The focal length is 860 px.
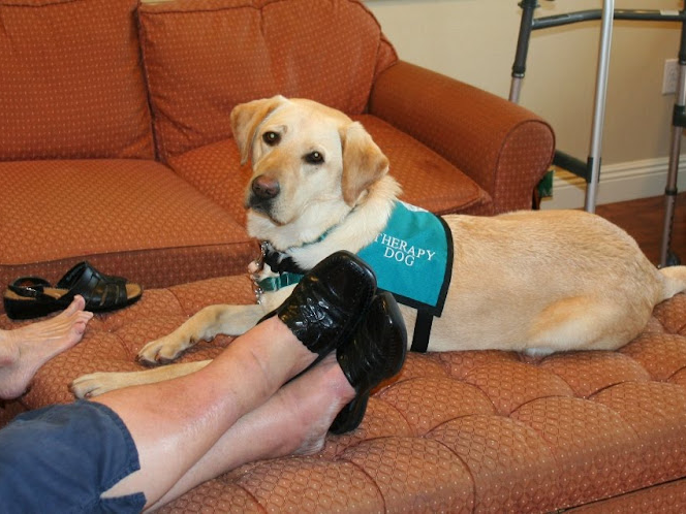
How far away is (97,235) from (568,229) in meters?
1.30

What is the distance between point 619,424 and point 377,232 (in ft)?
2.28

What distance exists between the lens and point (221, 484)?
5.21ft

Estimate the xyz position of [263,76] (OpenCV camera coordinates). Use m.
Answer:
(-0.30, -0.67, 3.23)

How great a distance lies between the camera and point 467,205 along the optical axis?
9.42 feet

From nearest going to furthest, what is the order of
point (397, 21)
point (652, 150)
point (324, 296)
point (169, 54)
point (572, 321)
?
point (324, 296) < point (572, 321) < point (169, 54) < point (397, 21) < point (652, 150)

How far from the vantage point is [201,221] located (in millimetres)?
2624

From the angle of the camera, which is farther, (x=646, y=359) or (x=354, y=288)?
(x=646, y=359)

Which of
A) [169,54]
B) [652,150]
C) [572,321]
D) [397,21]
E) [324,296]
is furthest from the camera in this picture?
[652,150]

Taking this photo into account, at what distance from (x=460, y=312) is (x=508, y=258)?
18cm

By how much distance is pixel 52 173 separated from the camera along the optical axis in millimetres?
2880

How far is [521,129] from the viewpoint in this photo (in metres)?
2.86

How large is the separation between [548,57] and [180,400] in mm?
3347

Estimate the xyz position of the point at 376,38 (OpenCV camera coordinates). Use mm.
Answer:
(136, -882, 3480)

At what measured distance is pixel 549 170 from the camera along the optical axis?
3.58 metres

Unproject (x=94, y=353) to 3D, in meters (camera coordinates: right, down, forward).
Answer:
(-0.57, 0.22, 1.98)

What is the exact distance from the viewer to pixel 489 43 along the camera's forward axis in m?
4.17

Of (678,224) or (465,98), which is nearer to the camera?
(465,98)

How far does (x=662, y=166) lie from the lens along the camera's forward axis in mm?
4842

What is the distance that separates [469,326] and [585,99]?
2.83 m

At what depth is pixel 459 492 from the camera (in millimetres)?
1630

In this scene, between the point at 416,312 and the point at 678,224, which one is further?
the point at 678,224

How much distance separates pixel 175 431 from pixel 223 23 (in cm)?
206
